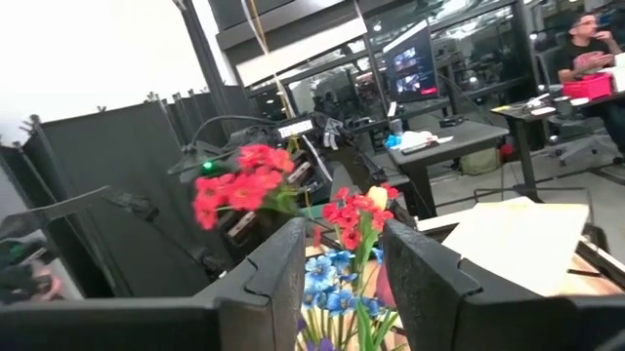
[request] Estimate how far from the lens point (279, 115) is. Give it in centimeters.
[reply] ~364.9 cm
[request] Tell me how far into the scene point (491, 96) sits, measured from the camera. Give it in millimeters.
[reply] ~3401 mm
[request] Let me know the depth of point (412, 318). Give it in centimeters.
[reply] ~8.1 cm
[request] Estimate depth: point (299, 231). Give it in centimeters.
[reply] ~9.3 cm
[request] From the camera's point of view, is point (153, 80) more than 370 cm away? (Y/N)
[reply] N
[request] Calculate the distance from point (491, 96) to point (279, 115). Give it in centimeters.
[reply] ~234.5 cm
